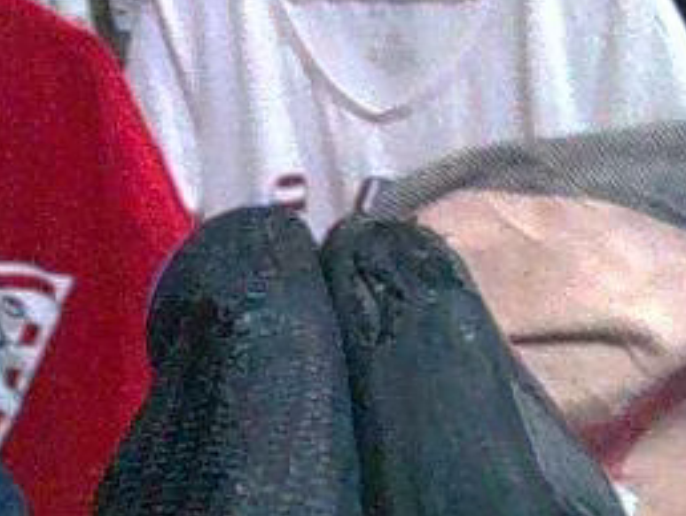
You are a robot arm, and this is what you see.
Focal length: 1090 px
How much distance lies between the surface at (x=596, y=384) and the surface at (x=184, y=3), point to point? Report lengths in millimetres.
Around 705 mm
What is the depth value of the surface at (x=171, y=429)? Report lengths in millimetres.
Around 67 mm
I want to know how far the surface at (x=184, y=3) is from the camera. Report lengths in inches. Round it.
Around 31 in
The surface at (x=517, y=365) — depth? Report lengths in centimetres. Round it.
Around 8 cm
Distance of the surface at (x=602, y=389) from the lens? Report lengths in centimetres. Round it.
Around 12 cm
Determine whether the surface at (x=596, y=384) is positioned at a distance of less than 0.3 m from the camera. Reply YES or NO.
YES
